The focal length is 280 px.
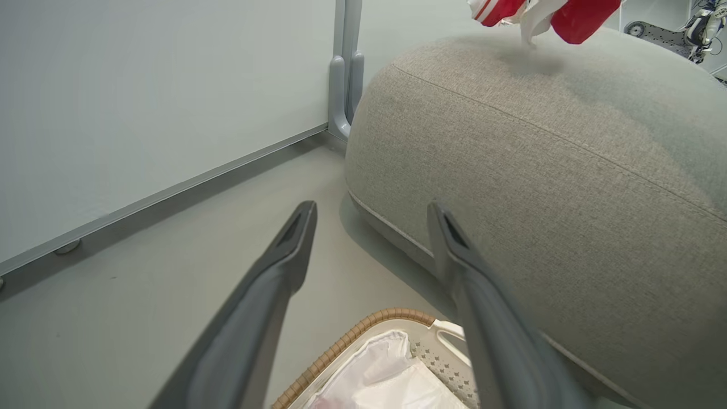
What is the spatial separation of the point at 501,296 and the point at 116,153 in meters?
0.511

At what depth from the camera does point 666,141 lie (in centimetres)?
24.5

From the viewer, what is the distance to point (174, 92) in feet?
1.328

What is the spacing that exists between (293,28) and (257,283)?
55.2 cm

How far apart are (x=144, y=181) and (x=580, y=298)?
24.31 inches

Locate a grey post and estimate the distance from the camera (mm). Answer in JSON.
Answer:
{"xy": [344, 74], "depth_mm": 645}

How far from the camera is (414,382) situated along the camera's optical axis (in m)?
0.326

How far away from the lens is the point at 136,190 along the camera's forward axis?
433 mm

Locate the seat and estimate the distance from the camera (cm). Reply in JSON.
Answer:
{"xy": [540, 171], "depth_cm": 27.1}

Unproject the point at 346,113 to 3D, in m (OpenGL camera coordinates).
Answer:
(-0.046, 0.220, -0.744)

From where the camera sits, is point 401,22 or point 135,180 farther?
point 401,22

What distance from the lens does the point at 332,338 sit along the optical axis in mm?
406

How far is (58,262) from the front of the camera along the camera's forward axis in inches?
16.65

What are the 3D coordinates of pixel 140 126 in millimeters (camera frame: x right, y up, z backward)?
(-327, 100, -391)

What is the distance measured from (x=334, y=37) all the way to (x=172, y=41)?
324 millimetres

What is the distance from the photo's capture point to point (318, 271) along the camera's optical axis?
482 millimetres

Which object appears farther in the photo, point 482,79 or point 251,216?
point 251,216

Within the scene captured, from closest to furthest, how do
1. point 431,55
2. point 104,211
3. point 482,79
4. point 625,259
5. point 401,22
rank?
1. point 625,259
2. point 482,79
3. point 431,55
4. point 104,211
5. point 401,22

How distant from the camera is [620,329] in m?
0.268
